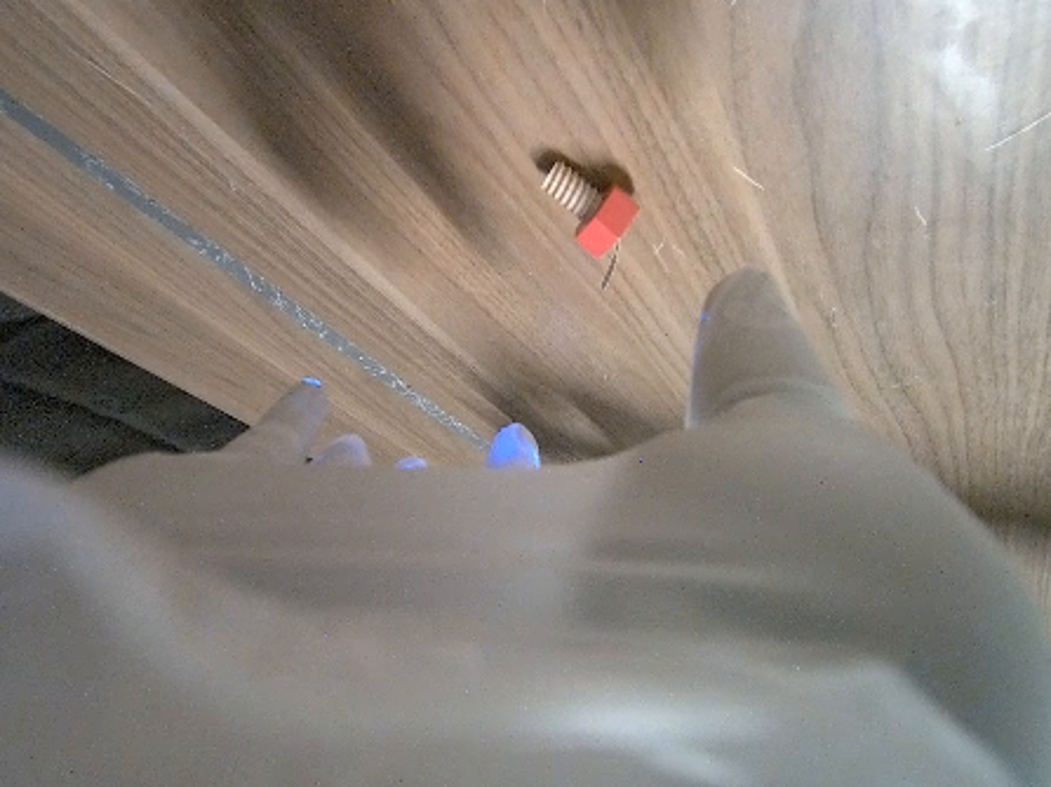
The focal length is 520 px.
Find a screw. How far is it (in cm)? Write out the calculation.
Position in the image: (607, 210)
Edge pixels: (551, 167), (621, 237)
Apparent size = √((621 − 551)² + (237 − 167)²) = 99 px
Actual size ≈ 3.5 cm
Depth = focal length × actual size ÷ apparent size = 520 × 3.5 ÷ 99 = 18.4 cm
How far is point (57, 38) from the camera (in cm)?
20.2
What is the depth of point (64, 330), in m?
0.460
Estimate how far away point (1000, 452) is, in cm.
28.2
